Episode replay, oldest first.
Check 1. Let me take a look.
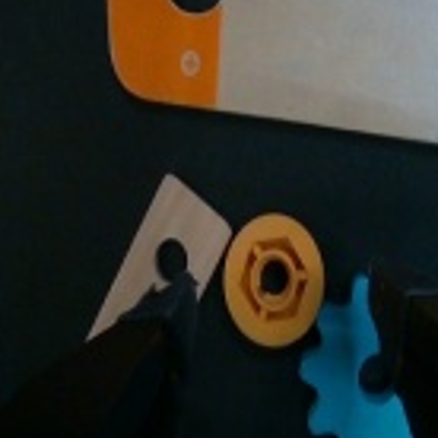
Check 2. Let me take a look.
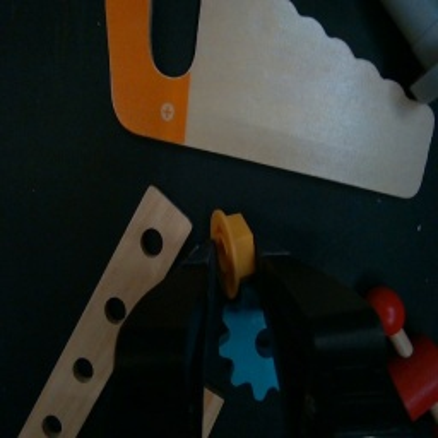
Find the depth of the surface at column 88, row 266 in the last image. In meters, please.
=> About 0.141 m from the camera.
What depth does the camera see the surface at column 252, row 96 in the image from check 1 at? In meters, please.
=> The surface at column 252, row 96 in the image from check 1 sits about 0.180 m away.
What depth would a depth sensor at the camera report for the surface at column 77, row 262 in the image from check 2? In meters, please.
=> The depth is 0.140 m.
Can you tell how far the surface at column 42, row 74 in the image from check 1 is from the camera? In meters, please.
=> Around 0.187 m.
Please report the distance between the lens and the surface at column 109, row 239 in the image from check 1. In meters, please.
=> Somewhere near 0.186 m.
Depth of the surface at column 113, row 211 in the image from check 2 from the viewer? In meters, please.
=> That's 0.138 m.
